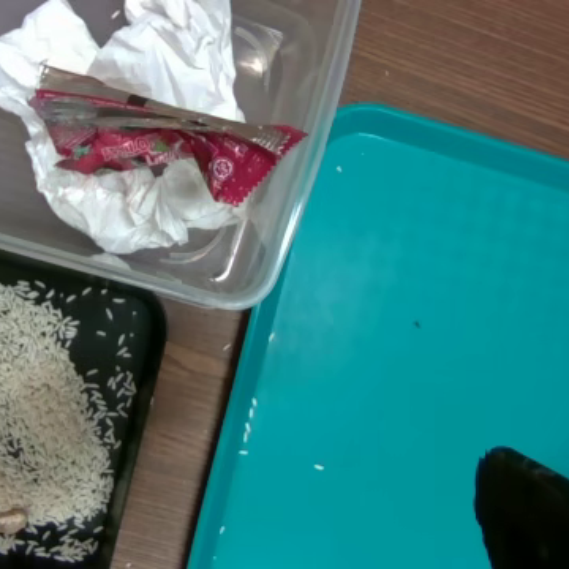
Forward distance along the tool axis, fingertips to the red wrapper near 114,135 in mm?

193 millimetres

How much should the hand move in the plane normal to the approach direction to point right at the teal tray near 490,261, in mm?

169 millimetres to the right, 61 millimetres down

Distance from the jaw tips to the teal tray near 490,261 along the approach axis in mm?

238 millimetres

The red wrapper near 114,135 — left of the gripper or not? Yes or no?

yes

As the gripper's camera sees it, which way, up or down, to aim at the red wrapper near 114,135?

up

